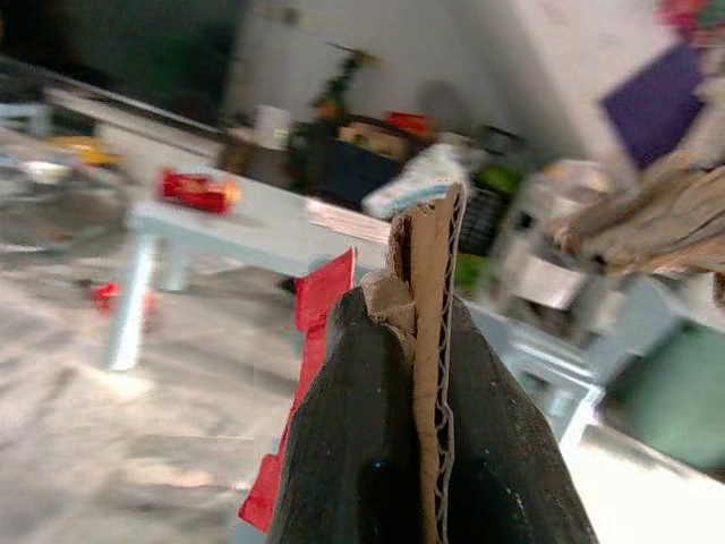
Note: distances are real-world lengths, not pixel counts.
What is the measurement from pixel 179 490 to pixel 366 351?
109.5 cm

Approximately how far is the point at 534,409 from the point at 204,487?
1107mm

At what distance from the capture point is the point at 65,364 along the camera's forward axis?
45.34 inches

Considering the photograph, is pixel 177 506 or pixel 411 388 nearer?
pixel 411 388

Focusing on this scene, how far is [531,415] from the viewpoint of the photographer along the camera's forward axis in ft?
0.213

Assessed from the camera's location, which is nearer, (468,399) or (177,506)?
(468,399)

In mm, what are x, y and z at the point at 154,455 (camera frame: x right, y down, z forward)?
(-474, 418, 1025)

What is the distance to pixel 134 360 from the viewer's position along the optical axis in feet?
4.063

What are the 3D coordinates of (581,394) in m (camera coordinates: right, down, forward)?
(0.678, 0.398, 1.440)

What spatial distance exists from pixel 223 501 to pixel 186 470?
0.111 meters

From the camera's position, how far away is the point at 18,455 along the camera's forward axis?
932 millimetres

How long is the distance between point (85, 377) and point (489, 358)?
131.0 cm

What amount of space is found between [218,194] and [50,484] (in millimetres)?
696

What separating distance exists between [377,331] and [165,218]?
107.8 centimetres

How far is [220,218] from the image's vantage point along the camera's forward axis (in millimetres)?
1140

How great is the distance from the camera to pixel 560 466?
0.205ft

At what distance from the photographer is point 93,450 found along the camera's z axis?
98.9 centimetres

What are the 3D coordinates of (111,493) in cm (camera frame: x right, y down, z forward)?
(-51.6, 45.7, 92.8)

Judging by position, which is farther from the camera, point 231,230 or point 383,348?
point 231,230

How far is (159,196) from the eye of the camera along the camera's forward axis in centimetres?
111.7

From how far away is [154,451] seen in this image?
1.033m
